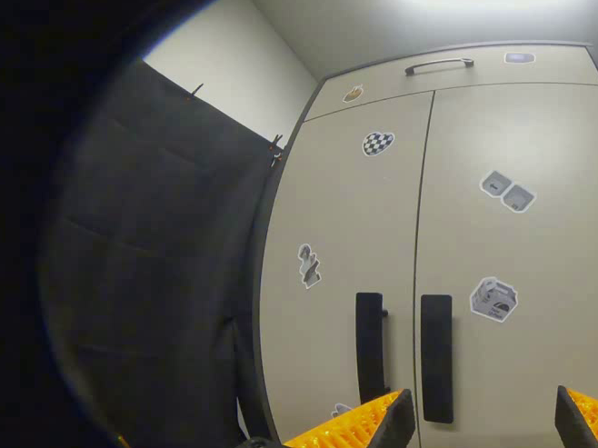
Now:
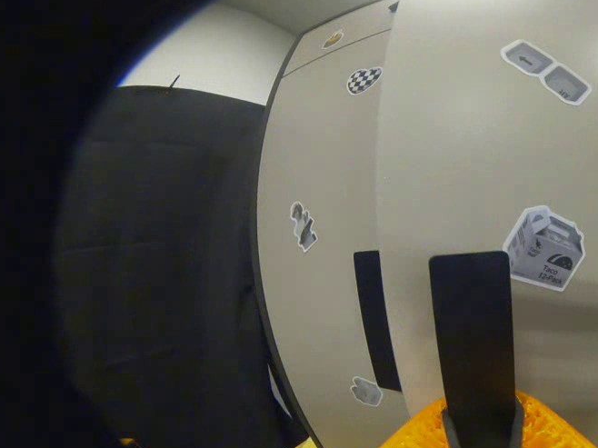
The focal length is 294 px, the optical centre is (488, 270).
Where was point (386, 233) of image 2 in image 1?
[385, 278]
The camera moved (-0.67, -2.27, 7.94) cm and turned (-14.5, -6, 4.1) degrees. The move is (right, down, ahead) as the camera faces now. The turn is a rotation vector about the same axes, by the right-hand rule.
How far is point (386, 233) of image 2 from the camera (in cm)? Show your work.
Same point in image 1: (385, 278)
Lens distortion: too large to triangulate
Estimated depth ≈ 13.8 cm
